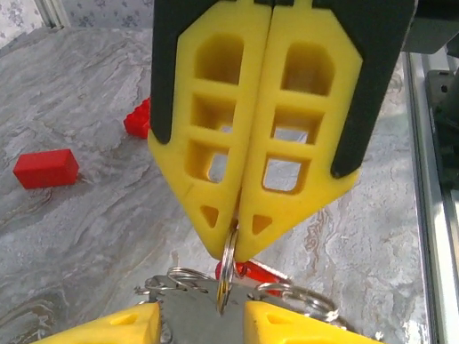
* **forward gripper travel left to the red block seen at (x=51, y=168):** 27.9 centimetres
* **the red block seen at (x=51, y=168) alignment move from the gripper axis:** 16.0 centimetres left, 6.8 centimetres down
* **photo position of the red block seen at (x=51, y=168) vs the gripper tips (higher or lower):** higher
